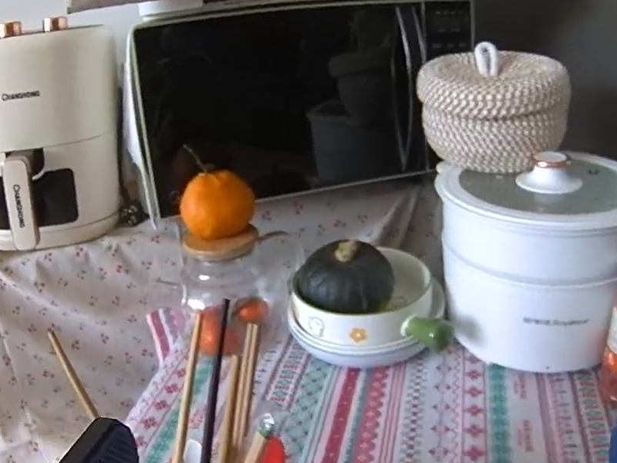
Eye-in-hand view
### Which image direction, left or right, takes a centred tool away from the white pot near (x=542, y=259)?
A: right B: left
B

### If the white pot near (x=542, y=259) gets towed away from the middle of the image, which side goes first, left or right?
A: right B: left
A

